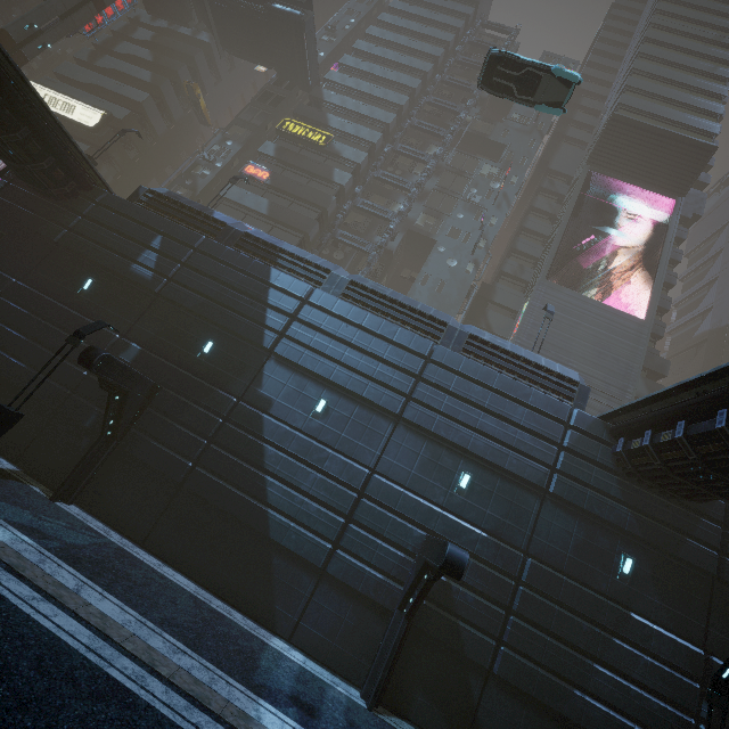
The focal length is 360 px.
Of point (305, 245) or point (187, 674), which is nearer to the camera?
point (187, 674)

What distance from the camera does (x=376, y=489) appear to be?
43.5 feet

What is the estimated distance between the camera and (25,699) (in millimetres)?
5316

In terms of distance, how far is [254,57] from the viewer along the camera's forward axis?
124 ft

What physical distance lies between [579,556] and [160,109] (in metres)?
54.6

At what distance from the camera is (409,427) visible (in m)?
14.3

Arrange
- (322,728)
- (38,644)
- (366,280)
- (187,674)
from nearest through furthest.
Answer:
(38,644)
(187,674)
(322,728)
(366,280)

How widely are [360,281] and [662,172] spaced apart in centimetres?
3499

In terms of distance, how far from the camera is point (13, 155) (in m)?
15.7

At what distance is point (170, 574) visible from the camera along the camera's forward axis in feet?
38.8

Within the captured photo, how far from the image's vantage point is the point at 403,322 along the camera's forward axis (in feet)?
54.6

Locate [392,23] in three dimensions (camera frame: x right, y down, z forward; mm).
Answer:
(3137, -38344, 40969)

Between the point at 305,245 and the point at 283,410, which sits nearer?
the point at 283,410

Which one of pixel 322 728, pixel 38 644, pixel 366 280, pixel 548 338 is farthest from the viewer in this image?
pixel 548 338

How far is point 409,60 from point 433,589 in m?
47.5

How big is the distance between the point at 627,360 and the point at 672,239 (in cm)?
1336

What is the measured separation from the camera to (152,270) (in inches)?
659

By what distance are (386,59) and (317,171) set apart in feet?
58.3

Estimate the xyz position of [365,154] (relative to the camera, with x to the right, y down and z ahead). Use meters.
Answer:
(0.05, -19.12, 33.16)

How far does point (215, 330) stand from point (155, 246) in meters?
5.49

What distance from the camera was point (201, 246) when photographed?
56.4 ft

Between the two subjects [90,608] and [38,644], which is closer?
[38,644]

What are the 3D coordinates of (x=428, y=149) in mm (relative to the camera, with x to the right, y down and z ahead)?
(6693, -22329, 37906)
